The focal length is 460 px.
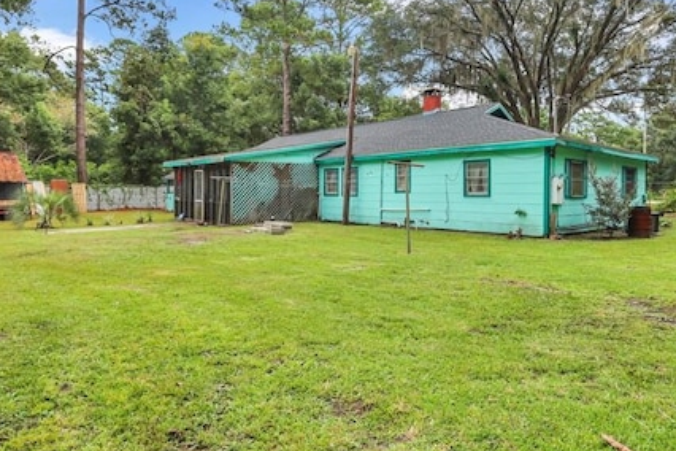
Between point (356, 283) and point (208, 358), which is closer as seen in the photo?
point (208, 358)

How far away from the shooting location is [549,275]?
549 cm

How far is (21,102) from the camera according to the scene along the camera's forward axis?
22.5 metres

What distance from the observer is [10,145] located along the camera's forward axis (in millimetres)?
26126

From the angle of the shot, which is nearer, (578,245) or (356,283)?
(356,283)

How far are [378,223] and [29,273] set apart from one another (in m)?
8.63

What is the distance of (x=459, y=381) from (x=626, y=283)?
3476 millimetres

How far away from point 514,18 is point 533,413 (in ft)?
65.4

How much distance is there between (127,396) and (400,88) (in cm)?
2124

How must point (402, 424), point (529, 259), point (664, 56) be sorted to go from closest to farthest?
point (402, 424)
point (529, 259)
point (664, 56)

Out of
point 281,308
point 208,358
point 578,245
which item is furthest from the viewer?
point 578,245

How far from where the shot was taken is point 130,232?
1116cm

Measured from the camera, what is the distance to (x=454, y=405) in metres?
2.38

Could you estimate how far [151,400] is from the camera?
257cm

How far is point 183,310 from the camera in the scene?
4.23 m

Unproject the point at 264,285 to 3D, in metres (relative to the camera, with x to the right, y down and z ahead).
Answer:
(-0.78, 0.64, 5.22)

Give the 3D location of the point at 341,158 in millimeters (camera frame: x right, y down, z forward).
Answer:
(176, -2107, 14162)

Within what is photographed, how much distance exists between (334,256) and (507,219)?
16.7ft

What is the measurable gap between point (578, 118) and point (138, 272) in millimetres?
32606

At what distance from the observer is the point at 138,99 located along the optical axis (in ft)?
77.5

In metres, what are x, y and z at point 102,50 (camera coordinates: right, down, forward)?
(-10.30, -7.81, 21.03)

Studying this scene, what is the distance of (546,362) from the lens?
2.88 meters

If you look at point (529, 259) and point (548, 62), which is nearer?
point (529, 259)
